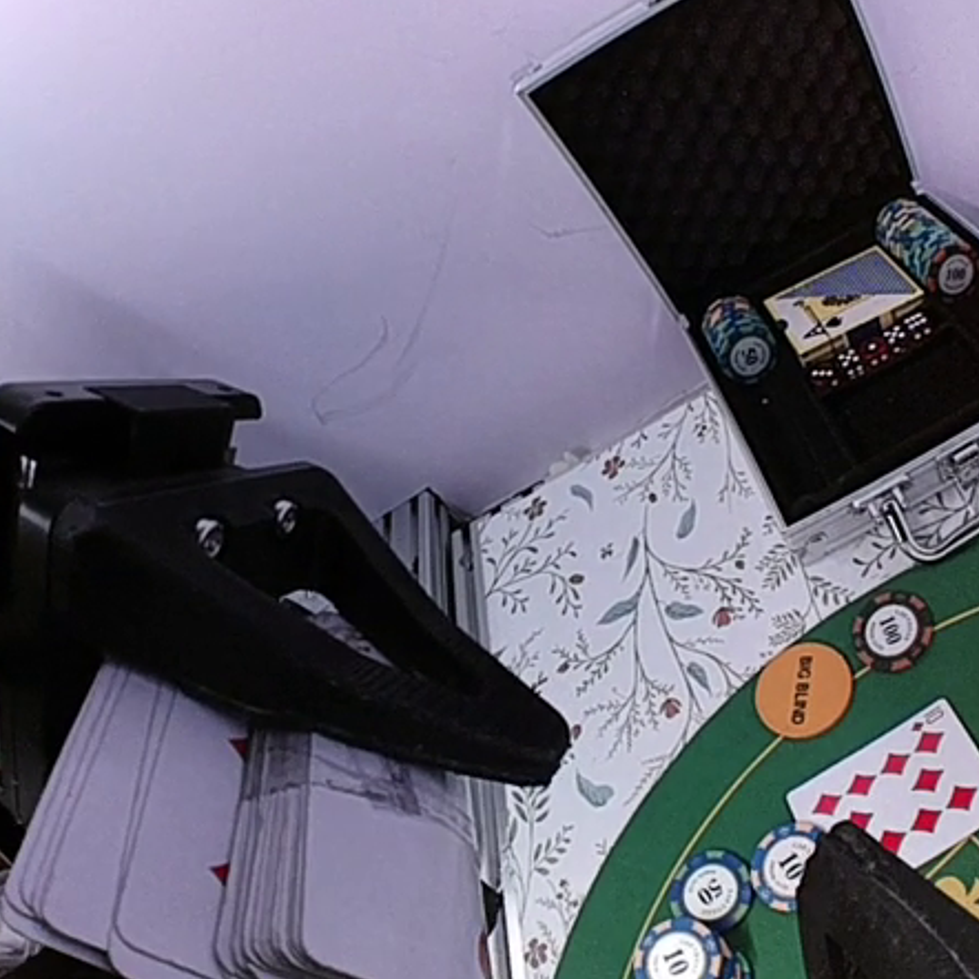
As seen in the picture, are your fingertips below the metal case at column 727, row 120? Yes
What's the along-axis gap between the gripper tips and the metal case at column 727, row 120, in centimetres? Roughly 39.5 cm
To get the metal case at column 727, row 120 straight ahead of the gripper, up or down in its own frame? Up
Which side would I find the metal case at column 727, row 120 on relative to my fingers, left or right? Right
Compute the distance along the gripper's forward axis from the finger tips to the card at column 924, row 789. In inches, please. Roughly 5.0 in
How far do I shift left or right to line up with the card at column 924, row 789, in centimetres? 17.6 cm to the right
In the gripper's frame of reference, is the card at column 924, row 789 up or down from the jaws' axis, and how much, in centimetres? 14.1 cm down
